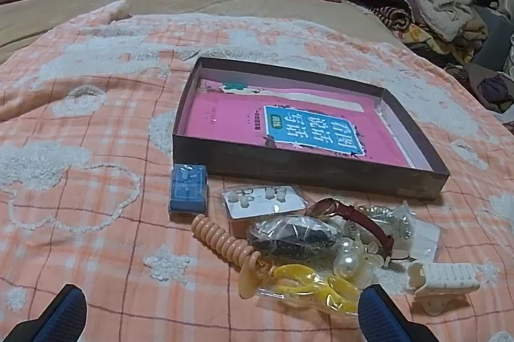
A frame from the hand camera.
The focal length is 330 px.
The blue box at column 188, row 185 is how far from the camera?
A) 28.1 centimetres
B) 17.2 centimetres
C) 46.0 centimetres
D) 75.2 centimetres
Answer:
A
Please, the length of the blue box at column 188, row 185?
A) 2.2 centimetres
B) 4.4 centimetres
Answer:
B
The blue box at column 188, row 185 — how wide is it in reality?
A) 0.9 centimetres
B) 1.7 centimetres
C) 3.0 centimetres
D) 0.5 centimetres
Answer:
C
